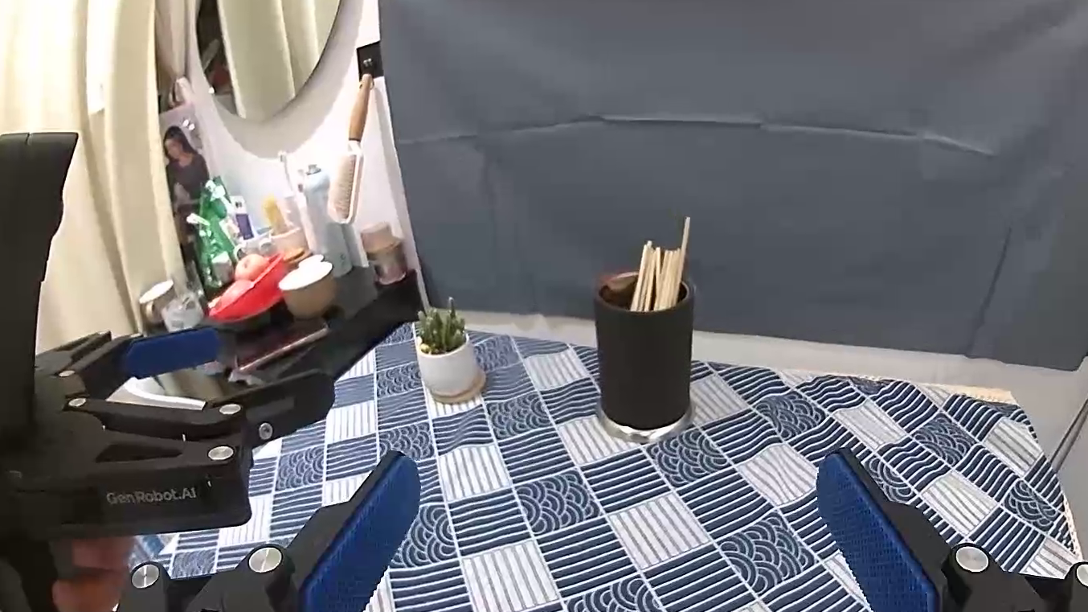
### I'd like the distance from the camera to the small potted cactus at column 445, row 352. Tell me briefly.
The camera is separated from the small potted cactus at column 445, row 352 by 61.2 cm.

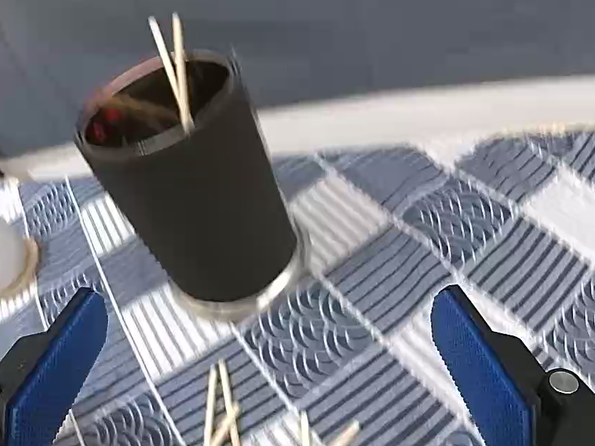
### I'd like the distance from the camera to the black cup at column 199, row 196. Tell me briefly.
The camera is separated from the black cup at column 199, row 196 by 23.7 cm.

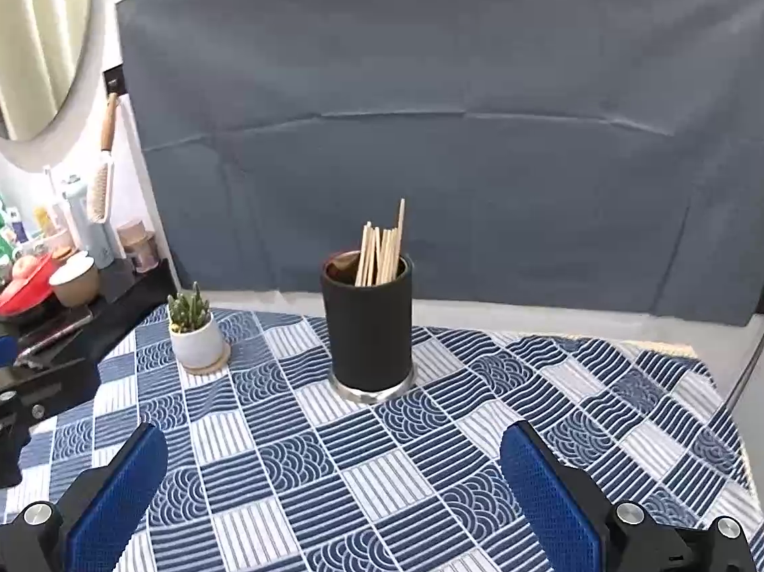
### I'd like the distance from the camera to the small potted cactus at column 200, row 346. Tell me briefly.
The camera is separated from the small potted cactus at column 200, row 346 by 57.9 cm.

